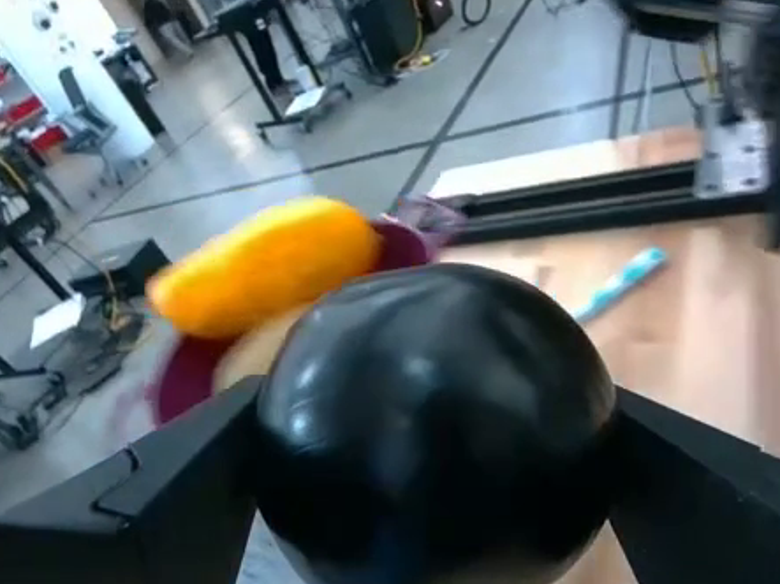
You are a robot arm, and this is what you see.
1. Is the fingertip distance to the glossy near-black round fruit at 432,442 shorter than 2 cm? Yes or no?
No
